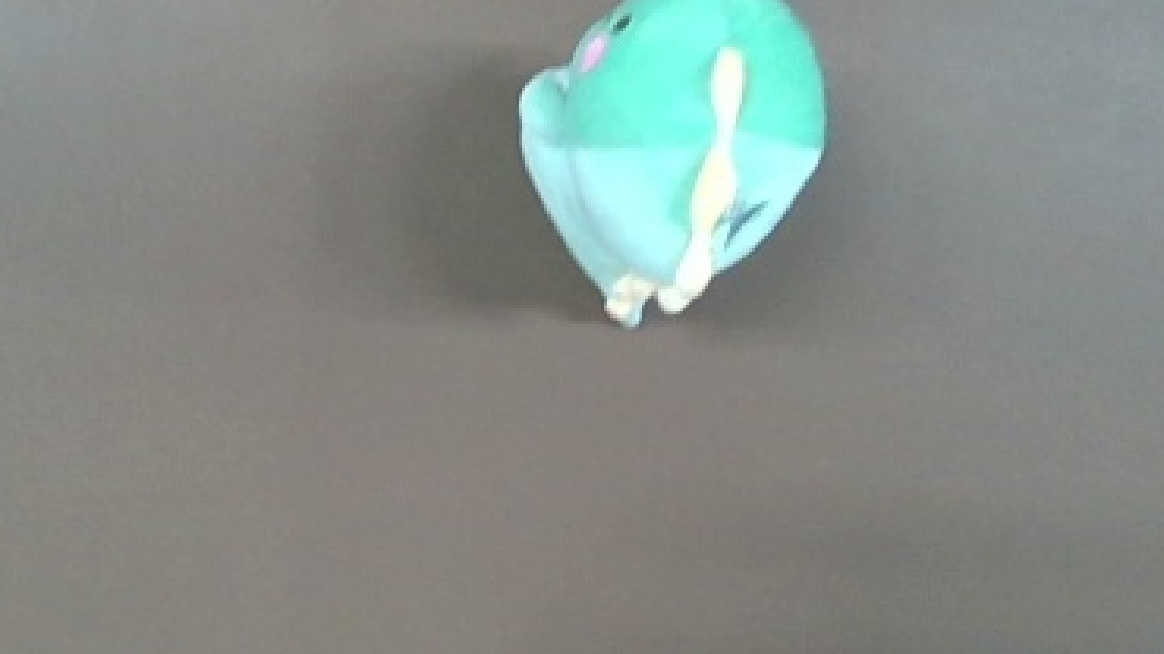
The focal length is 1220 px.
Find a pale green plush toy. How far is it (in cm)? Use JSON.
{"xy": [674, 139], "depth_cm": 45.8}
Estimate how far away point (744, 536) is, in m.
0.658
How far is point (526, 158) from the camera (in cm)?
59.3
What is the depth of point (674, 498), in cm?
65.6
